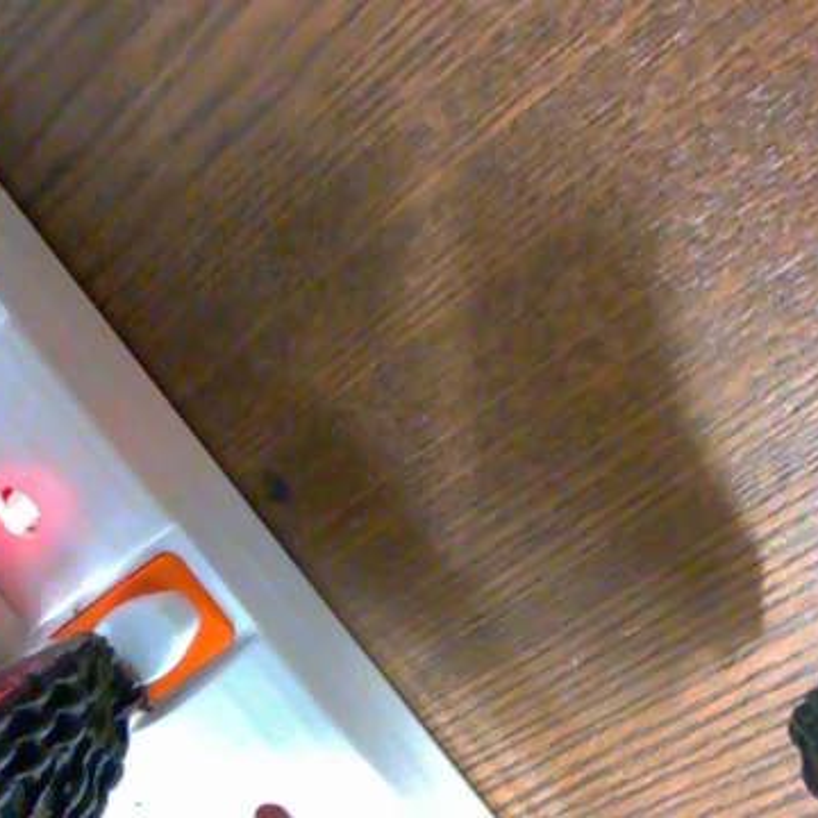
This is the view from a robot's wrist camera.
Prompt: Compute the up-down displacement of the lit red lamp seen at (19, 510) from the gripper's pointing axis in the tool frame.
1. up: 20 mm 2. down: 20 mm
Response: 1

Prompt: If I'm the end effector, what's the offset to the switch seen at (160, 625) from my fingertips?
1. right: 40 mm, up: 5 mm, forward: 3 mm 2. left: 40 mm, up: 5 mm, forward: 3 mm
Response: 2

Prompt: How far do I shift left or right to line up with the lit red lamp seen at (19, 510)?
1. right: 57 mm 2. left: 57 mm
Response: 2

Prompt: Along the viewing direction, how far away is the lit red lamp seen at (19, 510)?
1. 93 mm 2. 364 mm 3. 720 mm 4. 184 mm
Response: 1

